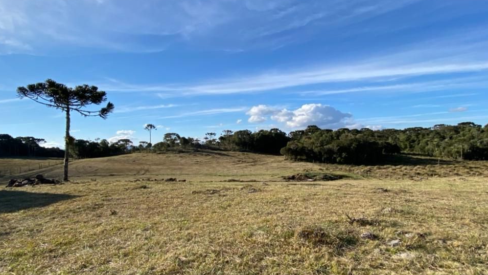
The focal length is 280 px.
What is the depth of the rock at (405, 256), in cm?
467.6
